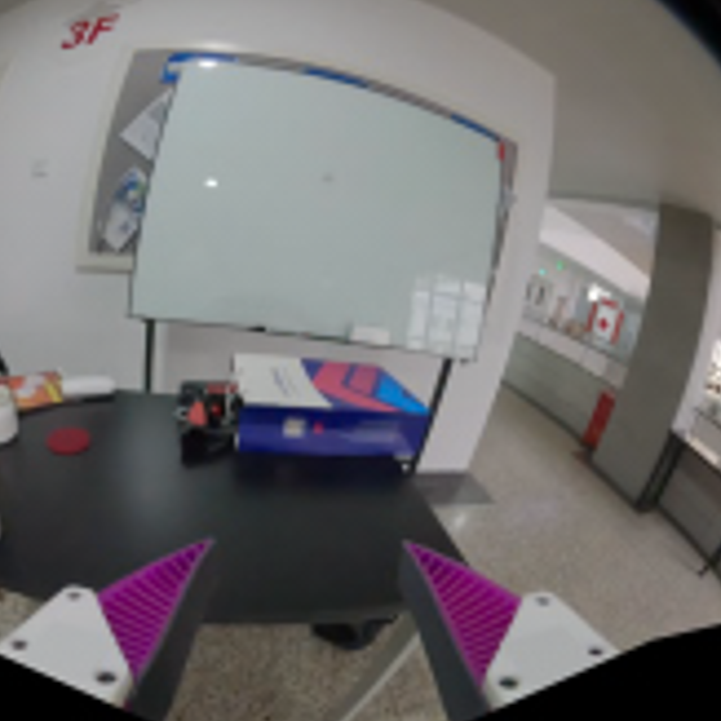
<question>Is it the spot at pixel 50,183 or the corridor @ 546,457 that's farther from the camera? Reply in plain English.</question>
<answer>The corridor @ 546,457 lies farther out.</answer>
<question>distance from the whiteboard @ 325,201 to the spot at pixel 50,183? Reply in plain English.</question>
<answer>Estimated: 47 inches.</answer>
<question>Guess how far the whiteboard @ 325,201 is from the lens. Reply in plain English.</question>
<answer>It's 45 inches away.</answer>
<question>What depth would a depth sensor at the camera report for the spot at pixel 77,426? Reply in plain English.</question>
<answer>Maybe 24 inches.</answer>
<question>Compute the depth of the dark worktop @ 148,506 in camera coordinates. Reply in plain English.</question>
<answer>Depth: 19 inches.</answer>
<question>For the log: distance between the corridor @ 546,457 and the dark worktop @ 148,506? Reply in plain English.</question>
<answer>Approximately 131 inches.</answer>
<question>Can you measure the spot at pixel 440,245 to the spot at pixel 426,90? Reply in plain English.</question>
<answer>35 inches</answer>
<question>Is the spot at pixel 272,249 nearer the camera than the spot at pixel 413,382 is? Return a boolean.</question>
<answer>true</answer>
